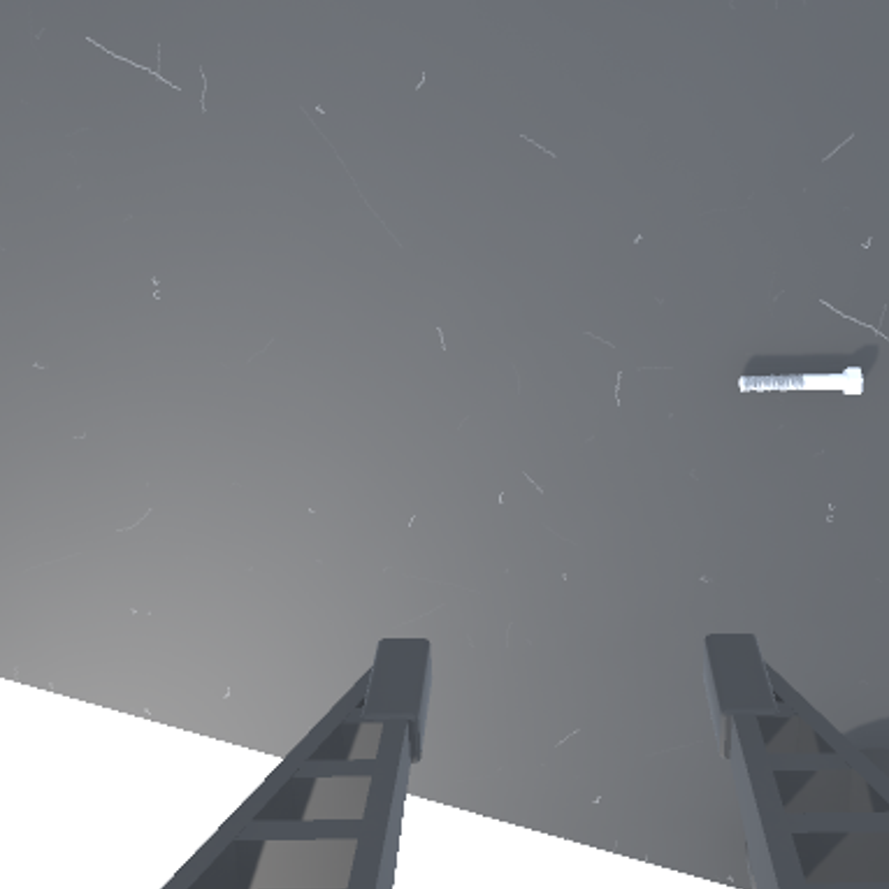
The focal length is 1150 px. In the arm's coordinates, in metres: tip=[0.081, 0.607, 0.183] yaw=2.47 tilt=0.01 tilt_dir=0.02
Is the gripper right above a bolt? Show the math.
Bolt: pixel (806, 381)
Spot straight below the gripper: (560, 232)
Offset right in the image ≈ 0.076 m
Offset up in the image ≈ -0.048 m
Image right, in the arm's axes = (cos(yaw), sin(yaw)) = (cos(2.47), sin(2.47)) = (-0.783, 0.622)
Image up, in the arm's axes = (-sin(yaw), cos(yaw)) = (-0.622, -0.783)
Move = offset right × image right + offset up × image up = 0.076 × (-0.783, 0.622) + (-0.048) × (-0.622, -0.783) = (-0.030, 0.085) m
Goal = tip + move = (0.081, 0.607) + (-0.030, 0.085) = (0.051, 0.692) m
Length of the move = √((-0.030)² + 0.085²) = 0.090 m
Lined up (within 0.02 m)? 0.090 ≥ 0.02, so no
